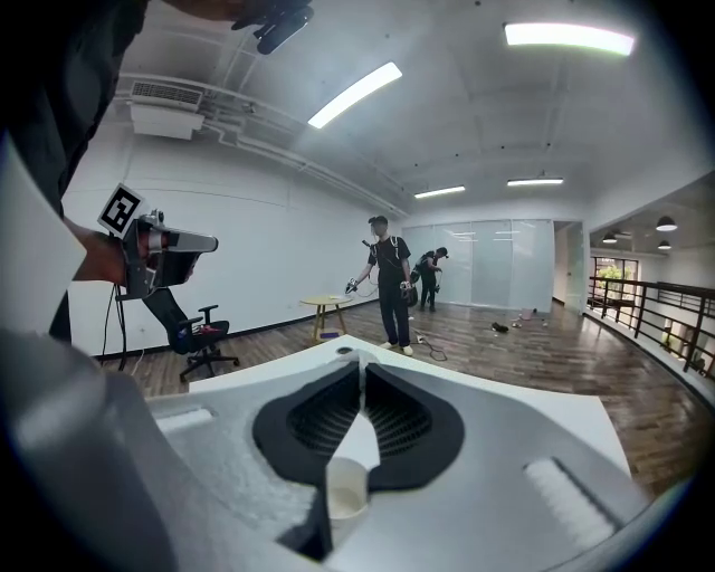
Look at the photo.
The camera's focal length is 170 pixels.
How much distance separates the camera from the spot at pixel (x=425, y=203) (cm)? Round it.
453
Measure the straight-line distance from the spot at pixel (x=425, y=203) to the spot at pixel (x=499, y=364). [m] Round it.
4.48
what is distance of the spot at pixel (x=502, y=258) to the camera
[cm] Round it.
343
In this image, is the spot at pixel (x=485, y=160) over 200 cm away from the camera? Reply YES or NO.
YES.
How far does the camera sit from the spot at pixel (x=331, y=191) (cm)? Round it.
319
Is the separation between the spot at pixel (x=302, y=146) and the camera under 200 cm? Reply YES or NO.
NO.
